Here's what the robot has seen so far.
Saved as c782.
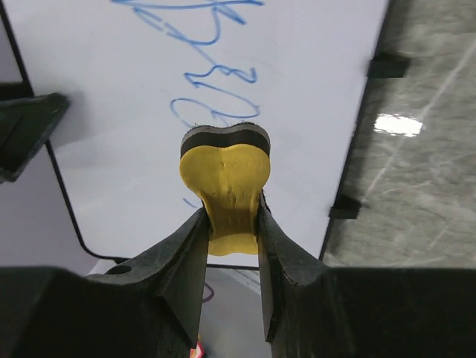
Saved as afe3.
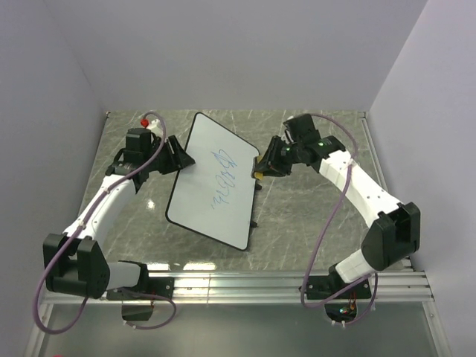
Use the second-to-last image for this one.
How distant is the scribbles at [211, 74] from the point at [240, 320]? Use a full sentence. The distance separating the point at [240, 320] and the scribbles at [211, 74] is roughly 22.0 inches.
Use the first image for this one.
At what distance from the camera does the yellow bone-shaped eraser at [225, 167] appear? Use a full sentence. The yellow bone-shaped eraser at [225, 167] lies at roughly 4.5 inches from the camera.
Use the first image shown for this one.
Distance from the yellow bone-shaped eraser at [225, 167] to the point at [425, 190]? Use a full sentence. distance from the point at [425, 190] to the yellow bone-shaped eraser at [225, 167] is roughly 9.3 inches
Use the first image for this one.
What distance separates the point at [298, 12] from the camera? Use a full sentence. The point at [298, 12] lies at roughly 8.5 inches from the camera.
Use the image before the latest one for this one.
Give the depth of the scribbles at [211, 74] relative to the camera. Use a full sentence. The distance from the camera to the scribbles at [211, 74] comes out to 9.6 inches.
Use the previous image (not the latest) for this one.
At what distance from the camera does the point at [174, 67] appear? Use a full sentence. Looking through the camera, the point at [174, 67] is about 9.5 inches away.
